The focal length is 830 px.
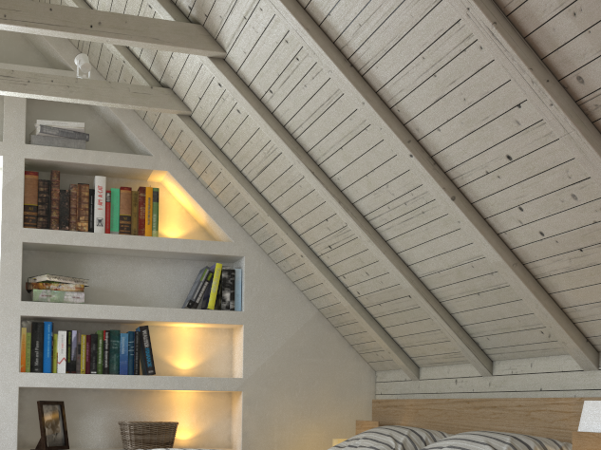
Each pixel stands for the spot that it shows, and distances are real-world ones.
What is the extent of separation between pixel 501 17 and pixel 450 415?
5.63ft

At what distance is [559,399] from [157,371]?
208 cm

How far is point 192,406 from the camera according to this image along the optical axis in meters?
4.04

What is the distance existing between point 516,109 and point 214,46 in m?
1.22

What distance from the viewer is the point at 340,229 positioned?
3330 millimetres

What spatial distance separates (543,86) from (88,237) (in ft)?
7.97

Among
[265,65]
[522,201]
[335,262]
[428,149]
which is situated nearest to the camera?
[522,201]

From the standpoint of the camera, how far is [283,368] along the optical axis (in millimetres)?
4018

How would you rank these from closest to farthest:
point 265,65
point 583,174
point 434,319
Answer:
point 583,174 → point 265,65 → point 434,319

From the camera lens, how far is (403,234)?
9.80 feet

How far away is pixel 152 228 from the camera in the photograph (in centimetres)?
398

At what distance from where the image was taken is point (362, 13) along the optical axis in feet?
7.66

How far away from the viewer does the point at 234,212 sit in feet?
13.2

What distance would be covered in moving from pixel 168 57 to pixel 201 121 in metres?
0.31

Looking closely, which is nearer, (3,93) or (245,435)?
(3,93)

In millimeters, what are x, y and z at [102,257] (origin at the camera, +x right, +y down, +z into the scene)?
(-963, 156, 4044)

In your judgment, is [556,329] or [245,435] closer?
[556,329]

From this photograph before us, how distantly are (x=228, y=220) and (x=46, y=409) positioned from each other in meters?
1.24

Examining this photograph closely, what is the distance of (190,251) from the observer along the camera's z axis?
399 cm

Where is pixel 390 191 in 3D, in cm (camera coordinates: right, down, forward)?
(30, -11, 285)

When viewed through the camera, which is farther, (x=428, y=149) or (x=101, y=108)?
(x=101, y=108)

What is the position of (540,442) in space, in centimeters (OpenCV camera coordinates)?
(72, 65, 246)

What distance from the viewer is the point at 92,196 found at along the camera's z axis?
3927 mm
